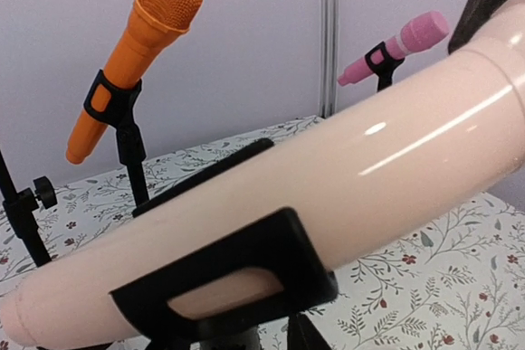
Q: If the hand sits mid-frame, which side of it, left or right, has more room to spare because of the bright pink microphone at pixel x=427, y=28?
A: left
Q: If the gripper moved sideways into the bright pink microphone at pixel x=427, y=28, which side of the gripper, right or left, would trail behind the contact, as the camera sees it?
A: left
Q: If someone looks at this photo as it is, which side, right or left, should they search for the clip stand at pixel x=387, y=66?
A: right
